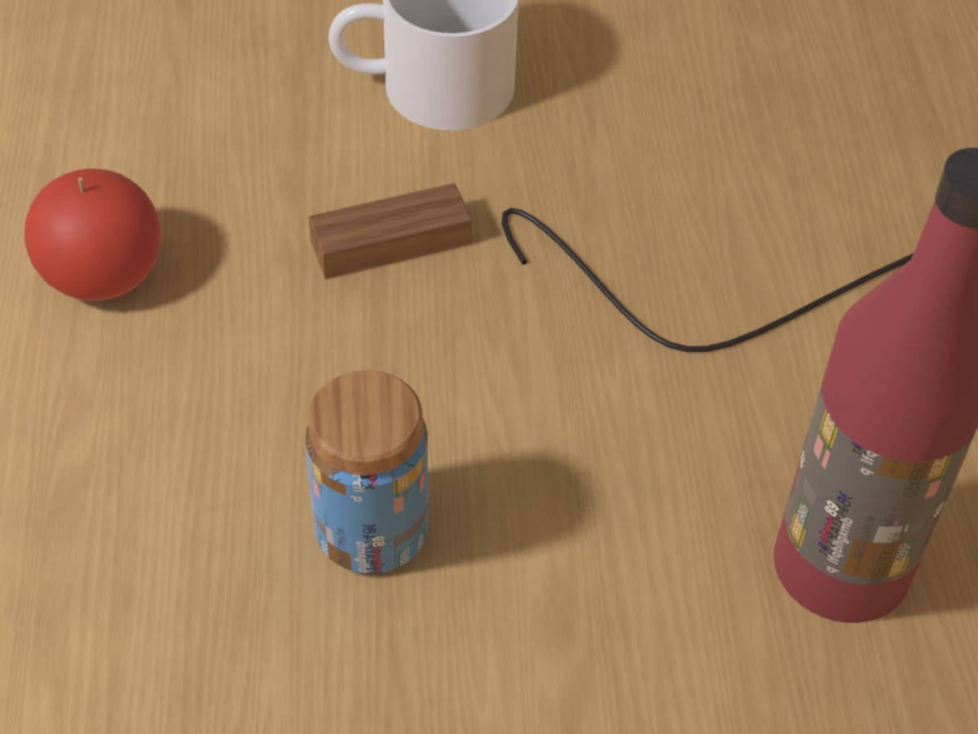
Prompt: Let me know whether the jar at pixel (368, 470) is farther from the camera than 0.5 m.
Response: yes

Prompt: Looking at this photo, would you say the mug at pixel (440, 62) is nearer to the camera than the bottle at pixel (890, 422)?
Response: no

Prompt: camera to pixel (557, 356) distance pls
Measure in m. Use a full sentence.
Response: Seen from the camera, pixel (557, 356) lies at a depth of 1.011 m.

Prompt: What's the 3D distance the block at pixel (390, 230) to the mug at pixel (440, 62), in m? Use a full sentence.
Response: The mug at pixel (440, 62) lies at a distance from the block at pixel (390, 230) of about 0.124 m.

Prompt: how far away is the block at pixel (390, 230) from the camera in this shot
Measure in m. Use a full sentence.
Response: The picture puts the block at pixel (390, 230) at a depth of 1.038 m.

